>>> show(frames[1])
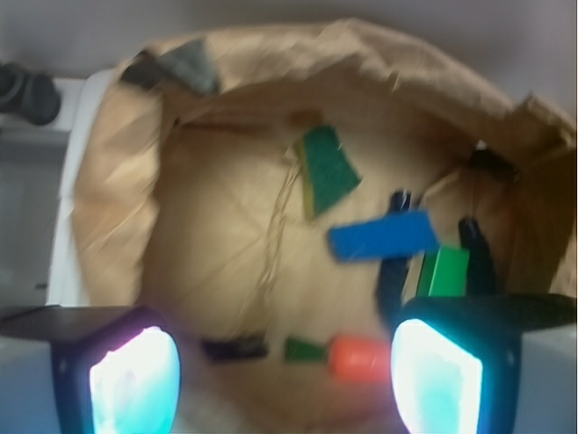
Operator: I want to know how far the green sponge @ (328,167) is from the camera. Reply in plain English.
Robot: The camera sees the green sponge @ (328,167) at a depth of 0.206 m.
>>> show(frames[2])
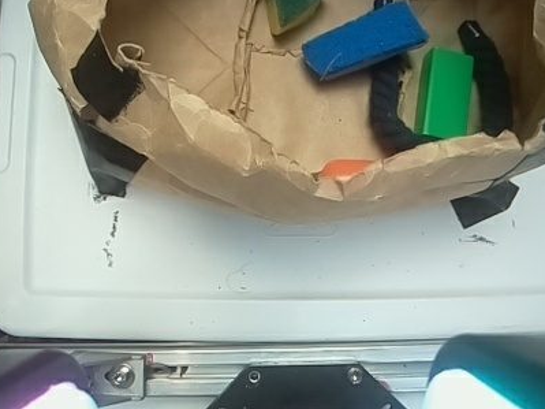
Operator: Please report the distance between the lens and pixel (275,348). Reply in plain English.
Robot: The photo places pixel (275,348) at a depth of 0.277 m.
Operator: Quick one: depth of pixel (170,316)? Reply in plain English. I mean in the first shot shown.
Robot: The distance from the camera to pixel (170,316) is 0.217 m.
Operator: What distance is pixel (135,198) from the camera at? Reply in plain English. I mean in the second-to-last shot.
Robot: Measured from the camera, pixel (135,198) is 0.122 m away.
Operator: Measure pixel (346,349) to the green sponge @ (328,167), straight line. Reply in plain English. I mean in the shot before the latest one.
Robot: Measured point to point, pixel (346,349) and the green sponge @ (328,167) are 0.127 m apart.
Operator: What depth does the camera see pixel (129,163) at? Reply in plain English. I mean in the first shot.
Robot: Pixel (129,163) is at a depth of 0.121 m.
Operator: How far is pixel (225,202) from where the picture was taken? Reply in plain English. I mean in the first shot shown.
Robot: The estimated depth of pixel (225,202) from the camera is 0.224 m.
